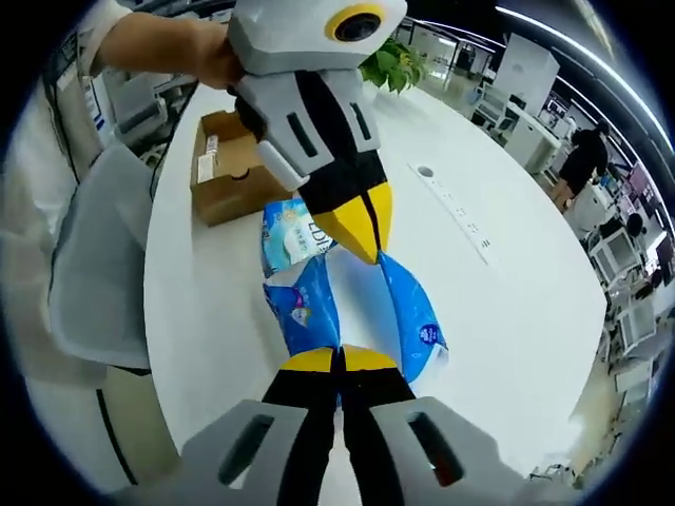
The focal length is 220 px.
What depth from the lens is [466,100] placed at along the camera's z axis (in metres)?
3.087

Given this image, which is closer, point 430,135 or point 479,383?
point 479,383

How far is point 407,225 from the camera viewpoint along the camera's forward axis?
366 millimetres

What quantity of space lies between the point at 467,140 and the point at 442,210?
462 millimetres

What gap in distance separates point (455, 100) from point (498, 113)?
6.120 ft

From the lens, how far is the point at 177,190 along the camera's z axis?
36.6 cm

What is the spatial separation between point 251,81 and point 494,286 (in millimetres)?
419

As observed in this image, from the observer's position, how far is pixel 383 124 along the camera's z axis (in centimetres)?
57.8

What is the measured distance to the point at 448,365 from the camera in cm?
24.3

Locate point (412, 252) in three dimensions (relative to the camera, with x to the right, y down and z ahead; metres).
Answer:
(0.117, 0.005, 0.337)

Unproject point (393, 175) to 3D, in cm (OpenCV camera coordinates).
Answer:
(11.6, -15.4, 43.8)

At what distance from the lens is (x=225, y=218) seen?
1.069 feet

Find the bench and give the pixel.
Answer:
[527, 316]

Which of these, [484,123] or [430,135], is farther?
[484,123]

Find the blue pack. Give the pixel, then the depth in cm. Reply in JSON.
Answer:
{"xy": [406, 306], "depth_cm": 13.2}

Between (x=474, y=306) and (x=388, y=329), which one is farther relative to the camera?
(x=474, y=306)

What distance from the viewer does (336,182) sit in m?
0.111

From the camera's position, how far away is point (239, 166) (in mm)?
411

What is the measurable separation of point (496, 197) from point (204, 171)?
2.132 ft
